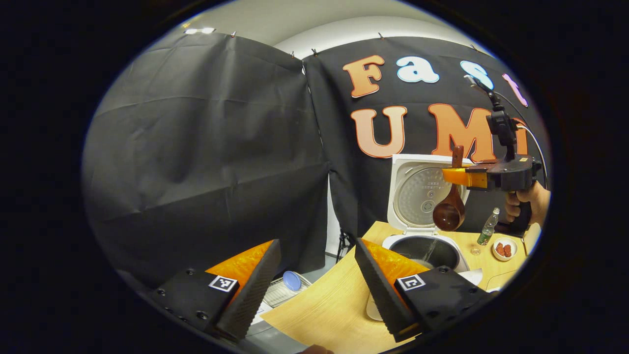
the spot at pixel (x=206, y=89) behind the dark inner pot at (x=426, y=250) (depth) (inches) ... 3
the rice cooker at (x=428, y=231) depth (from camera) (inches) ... 14
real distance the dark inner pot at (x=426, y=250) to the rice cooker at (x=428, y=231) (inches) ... 3
